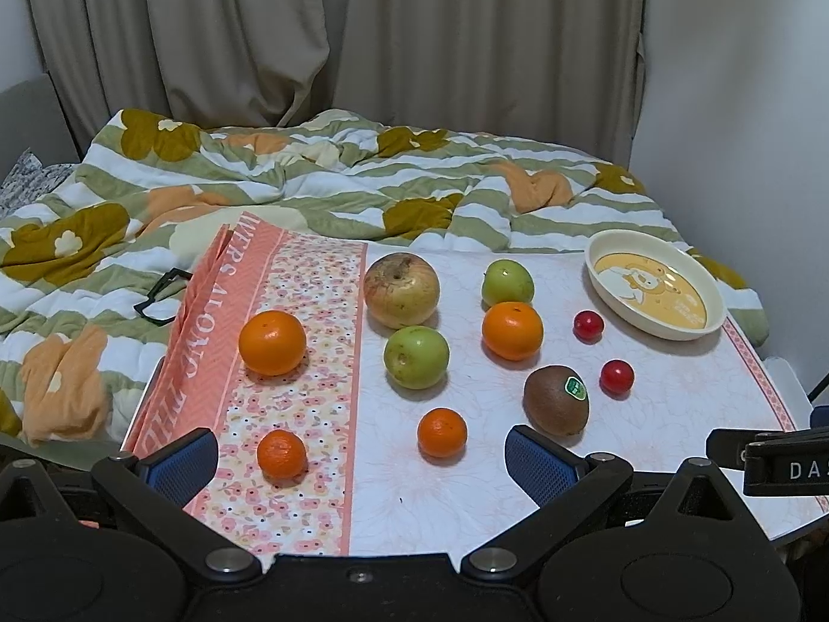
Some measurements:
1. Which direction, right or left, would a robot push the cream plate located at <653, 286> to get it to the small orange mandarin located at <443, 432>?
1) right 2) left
2
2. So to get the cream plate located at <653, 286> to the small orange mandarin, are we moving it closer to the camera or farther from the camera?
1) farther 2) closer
2
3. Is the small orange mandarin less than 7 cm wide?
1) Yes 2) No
1
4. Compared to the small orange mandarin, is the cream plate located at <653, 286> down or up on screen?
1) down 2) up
2
